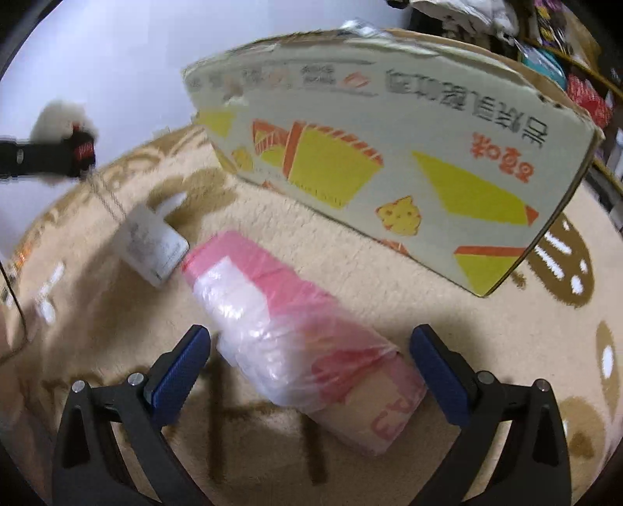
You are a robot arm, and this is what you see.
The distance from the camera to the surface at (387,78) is 61 mm.
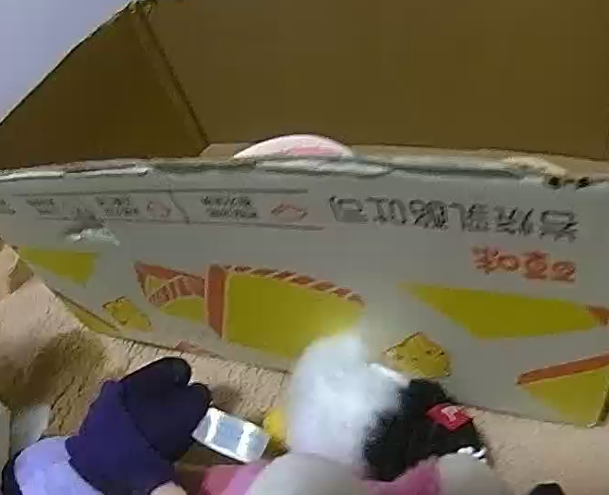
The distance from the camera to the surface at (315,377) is 169 mm.
